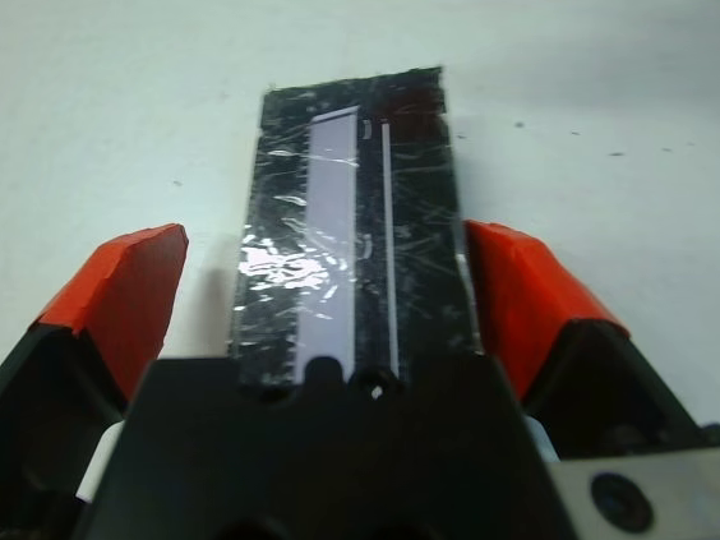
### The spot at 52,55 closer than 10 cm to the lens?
Nope.

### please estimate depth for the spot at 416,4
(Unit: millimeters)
Looks like 172 mm.

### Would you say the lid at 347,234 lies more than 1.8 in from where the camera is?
Yep.

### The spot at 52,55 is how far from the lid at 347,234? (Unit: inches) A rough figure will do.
roughly 8 in

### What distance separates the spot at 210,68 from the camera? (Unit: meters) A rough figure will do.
Roughly 0.17 m from the viewpoint.

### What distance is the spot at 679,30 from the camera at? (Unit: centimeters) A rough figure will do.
16 cm.

